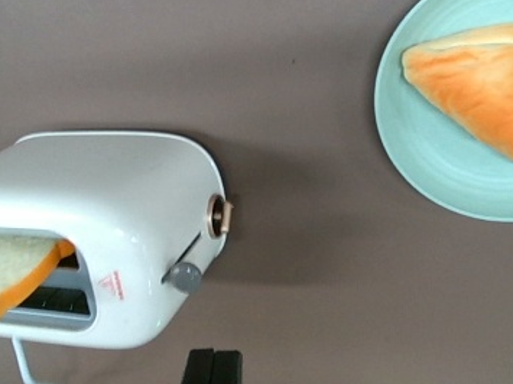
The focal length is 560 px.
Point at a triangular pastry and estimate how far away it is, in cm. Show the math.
Location: (503, 78)
Edges: (482, 28), (503, 154)
Size in pixels = √((503 − 482)² + (154 − 28)²) = 128 px
Actual size ≈ 9.3 cm
Depth = focal length × actual size ÷ size in pixels = 560 × 9.3 ÷ 128 = 40.7 cm
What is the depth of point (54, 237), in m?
0.398
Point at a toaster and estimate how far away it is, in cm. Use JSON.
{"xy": [140, 205], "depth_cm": 39.9}
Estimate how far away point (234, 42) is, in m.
0.470
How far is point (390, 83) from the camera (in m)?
0.435
